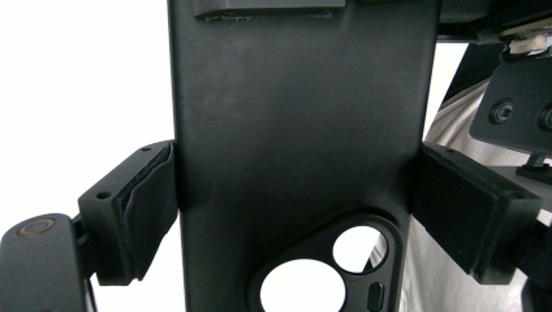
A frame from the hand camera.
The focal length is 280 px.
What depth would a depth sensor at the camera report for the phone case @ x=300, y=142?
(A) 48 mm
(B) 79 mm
B

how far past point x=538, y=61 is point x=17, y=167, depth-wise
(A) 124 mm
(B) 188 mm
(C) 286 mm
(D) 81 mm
D

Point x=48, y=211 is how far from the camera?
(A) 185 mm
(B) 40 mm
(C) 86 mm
A

